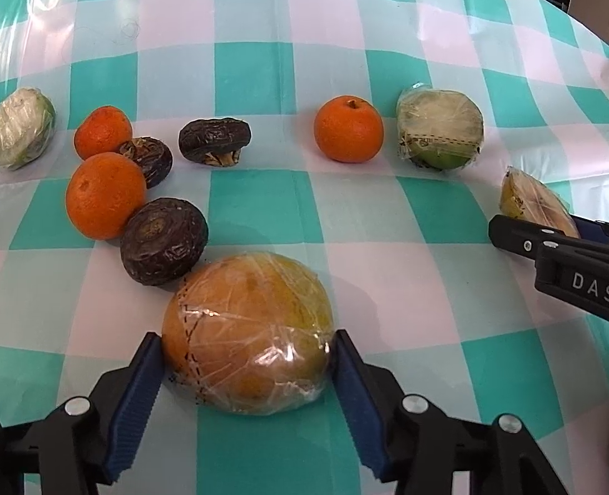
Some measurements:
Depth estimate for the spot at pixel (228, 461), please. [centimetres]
roughly 9.8 cm
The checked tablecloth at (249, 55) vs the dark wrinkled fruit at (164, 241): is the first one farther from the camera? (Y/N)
Y
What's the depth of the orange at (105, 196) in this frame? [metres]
roughly 0.129 m
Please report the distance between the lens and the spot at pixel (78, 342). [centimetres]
roughly 11.4 cm
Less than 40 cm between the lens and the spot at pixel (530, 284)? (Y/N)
Y
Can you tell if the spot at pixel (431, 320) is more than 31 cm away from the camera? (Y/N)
N
